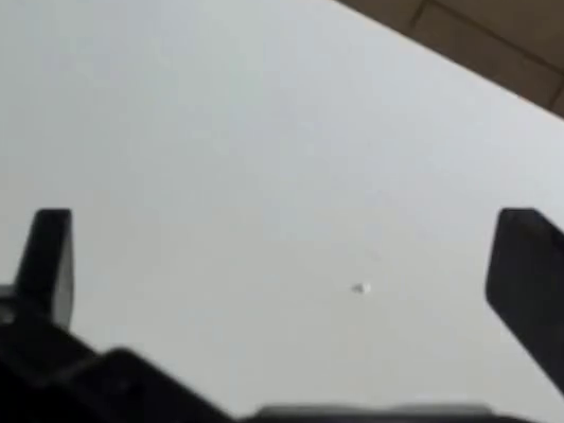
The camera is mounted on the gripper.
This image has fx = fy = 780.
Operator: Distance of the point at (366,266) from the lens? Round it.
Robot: 67 cm
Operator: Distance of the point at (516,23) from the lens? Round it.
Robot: 152 cm
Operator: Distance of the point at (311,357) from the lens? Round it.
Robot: 68 cm
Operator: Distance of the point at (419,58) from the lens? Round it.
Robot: 63 cm
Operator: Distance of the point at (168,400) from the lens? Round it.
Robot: 9 cm
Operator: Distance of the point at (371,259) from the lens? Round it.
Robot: 67 cm
